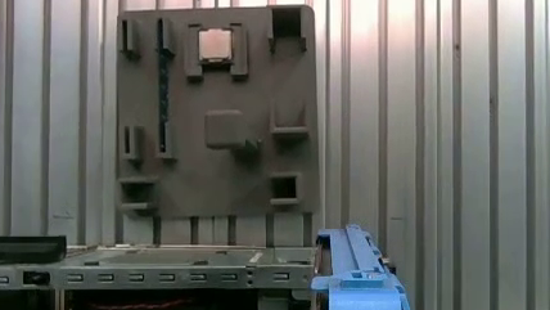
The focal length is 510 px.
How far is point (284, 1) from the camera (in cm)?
54.7
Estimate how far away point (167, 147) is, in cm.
51.1
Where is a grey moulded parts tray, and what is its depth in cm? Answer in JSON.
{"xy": [217, 84], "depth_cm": 53.4}
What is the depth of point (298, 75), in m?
0.54
